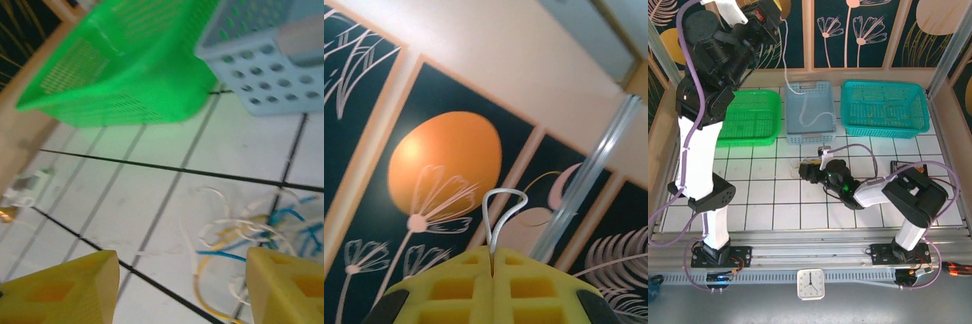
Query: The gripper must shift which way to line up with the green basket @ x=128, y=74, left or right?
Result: Left, as far as I can tell.
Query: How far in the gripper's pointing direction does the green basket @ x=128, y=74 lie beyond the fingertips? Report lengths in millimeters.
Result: I'd say 153 millimetres.
